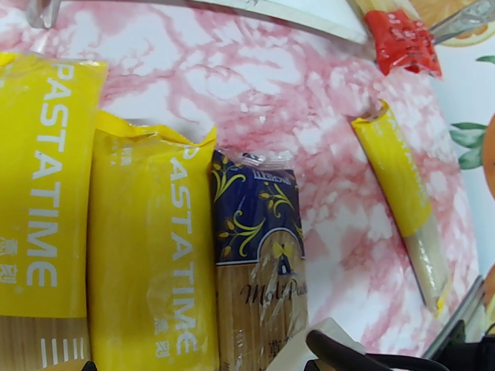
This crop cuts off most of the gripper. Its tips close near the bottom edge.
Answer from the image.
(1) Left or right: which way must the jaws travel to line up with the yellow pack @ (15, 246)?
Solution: left
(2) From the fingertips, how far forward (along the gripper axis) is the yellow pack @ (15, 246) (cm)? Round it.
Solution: about 7 centimeters
